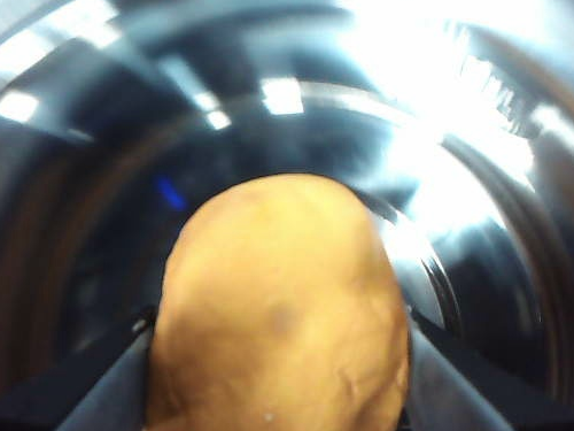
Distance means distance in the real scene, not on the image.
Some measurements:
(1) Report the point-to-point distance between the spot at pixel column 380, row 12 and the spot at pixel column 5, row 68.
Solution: As the crow flies, the spot at pixel column 380, row 12 to the spot at pixel column 5, row 68 is 109 mm.
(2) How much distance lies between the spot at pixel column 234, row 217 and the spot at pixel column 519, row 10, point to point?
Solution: distance from the spot at pixel column 234, row 217 to the spot at pixel column 519, row 10 is roughly 81 mm
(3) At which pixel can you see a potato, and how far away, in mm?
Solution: column 278, row 331, 95 mm
